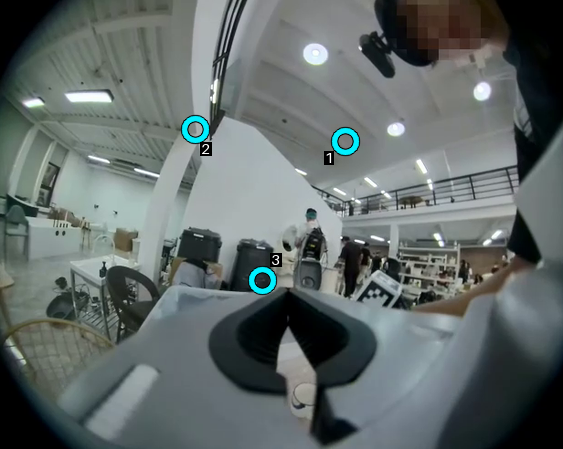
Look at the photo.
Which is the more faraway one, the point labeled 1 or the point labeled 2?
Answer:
The point labeled 1 lies farther out.
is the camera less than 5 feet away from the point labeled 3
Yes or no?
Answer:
No
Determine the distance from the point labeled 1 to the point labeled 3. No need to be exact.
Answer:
Roughly 22 feet.
